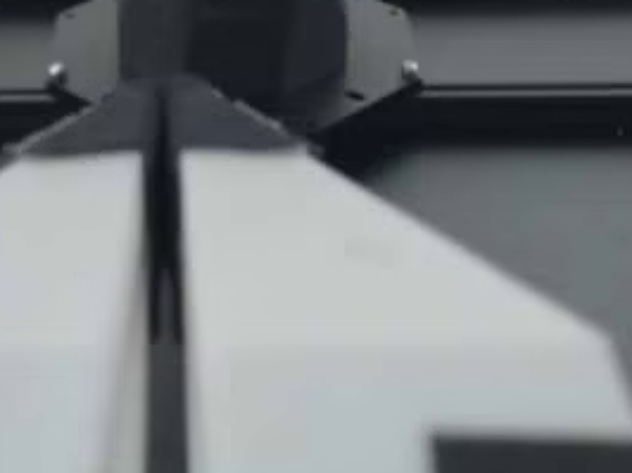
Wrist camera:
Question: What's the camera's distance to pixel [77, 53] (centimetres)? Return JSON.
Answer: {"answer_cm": 83.4}

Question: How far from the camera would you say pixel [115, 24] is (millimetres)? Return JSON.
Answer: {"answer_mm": 873}

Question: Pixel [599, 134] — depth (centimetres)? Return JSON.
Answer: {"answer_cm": 83.8}

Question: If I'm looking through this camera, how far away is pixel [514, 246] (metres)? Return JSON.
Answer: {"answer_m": 0.733}

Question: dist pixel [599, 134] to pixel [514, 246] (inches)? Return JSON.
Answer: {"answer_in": 5.3}

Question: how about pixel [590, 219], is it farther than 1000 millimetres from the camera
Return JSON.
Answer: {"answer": false}

